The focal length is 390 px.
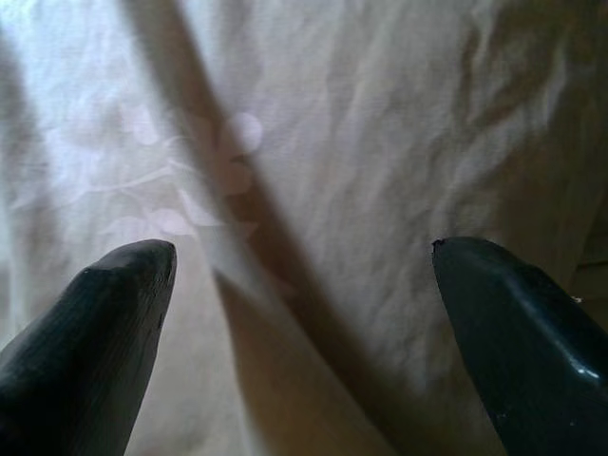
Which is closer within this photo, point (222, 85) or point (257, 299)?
point (257, 299)

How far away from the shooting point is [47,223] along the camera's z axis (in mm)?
158

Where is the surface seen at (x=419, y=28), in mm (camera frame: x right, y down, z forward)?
(36, -61, 117)

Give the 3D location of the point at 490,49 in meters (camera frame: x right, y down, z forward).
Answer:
(0.057, -0.054, 0.116)

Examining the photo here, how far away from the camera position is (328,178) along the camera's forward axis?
12.2cm

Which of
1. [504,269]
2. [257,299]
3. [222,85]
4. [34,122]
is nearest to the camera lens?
[504,269]

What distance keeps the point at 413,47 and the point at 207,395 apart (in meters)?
0.13

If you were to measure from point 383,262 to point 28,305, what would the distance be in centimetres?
14.2

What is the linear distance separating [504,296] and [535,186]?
0.06 m

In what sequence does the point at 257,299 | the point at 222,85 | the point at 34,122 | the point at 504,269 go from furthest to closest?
the point at 34,122 → the point at 222,85 → the point at 257,299 → the point at 504,269

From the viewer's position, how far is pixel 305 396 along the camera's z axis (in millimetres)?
108

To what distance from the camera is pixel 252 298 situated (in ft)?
0.37

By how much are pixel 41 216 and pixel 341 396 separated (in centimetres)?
14.2

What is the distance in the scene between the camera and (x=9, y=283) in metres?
0.15

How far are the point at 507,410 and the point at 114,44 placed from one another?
0.18 m

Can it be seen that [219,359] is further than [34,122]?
No

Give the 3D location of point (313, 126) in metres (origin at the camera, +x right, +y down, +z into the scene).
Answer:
(0.003, -0.032, 0.124)

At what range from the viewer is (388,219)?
0.385ft

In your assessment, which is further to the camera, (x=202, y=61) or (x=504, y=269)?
(x=202, y=61)

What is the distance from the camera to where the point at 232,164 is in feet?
0.43

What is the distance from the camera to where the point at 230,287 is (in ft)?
0.39

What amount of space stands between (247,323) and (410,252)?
5.3 centimetres

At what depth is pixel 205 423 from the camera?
0.12 meters
